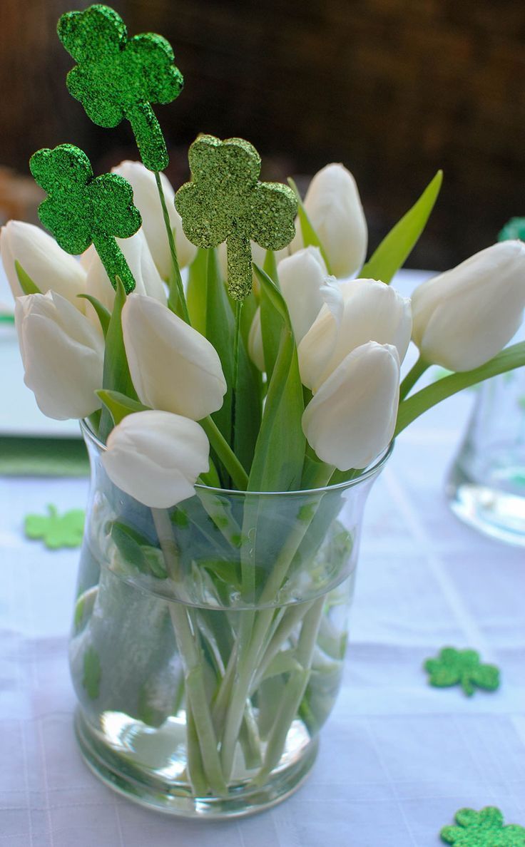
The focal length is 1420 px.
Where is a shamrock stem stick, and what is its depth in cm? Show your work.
Position in the image: (236, 371)
Endpoints: (233, 444), (240, 300)
Size in pixels = sqrt((240 - 233)^2 + (444 - 300)^2) = 144 px
Actual size: about 5.6 cm
Distance from the camera = focal length * actual size / size in pixels = 1420 * 5.6 / 144 = 55.2 cm
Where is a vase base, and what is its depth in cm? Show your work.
Position in the image: (181, 792)
Endpoints: (88, 766), (293, 792)
Size in pixels = sqrt((293 - 88)^2 + (792 - 766)^2) = 207 px
Actual size: about 9.0 cm
Distance from the camera = focal length * actual size / size in pixels = 1420 * 9.0 / 207 = 61.7 cm
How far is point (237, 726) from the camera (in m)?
0.595
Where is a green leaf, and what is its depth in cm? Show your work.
Position in the image: (280, 409)
Endpoints: (268, 277), (279, 490)
Size in pixels = sqrt((279 - 268)^2 + (490 - 277)^2) = 213 px
Actual size: about 8.1 cm
Distance from the camera = focal length * actual size / size in pixels = 1420 * 8.1 / 213 = 54.0 cm
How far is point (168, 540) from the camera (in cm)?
56.7
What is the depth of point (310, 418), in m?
0.532
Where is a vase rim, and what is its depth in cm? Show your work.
Position in the image: (292, 493)
Endpoints: (84, 435), (376, 475)
Size in pixels = sqrt((376 - 84)^2 + (475 - 435)^2) = 295 px
Actual size: about 11.8 cm
Distance from the camera = focal length * actual size / size in pixels = 1420 * 11.8 / 295 = 56.8 cm
